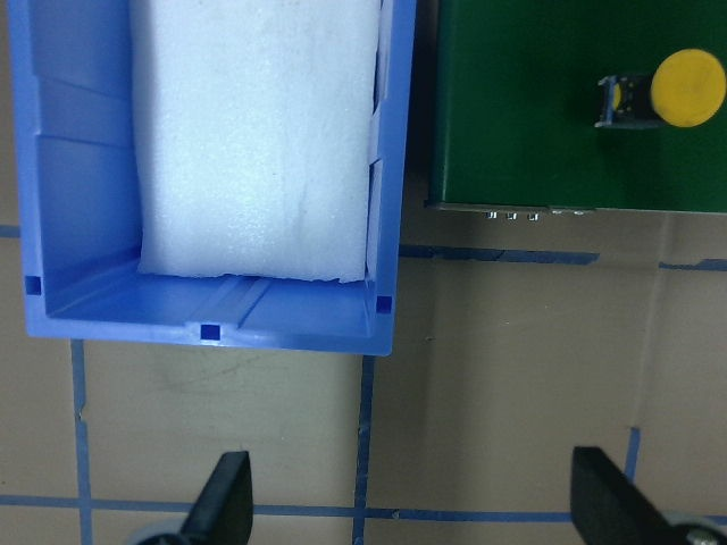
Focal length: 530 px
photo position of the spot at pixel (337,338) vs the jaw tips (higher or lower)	higher
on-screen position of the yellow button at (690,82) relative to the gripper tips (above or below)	above
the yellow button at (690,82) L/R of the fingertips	right
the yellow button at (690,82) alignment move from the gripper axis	right: 156 mm, up: 144 mm
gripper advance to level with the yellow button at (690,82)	133 mm
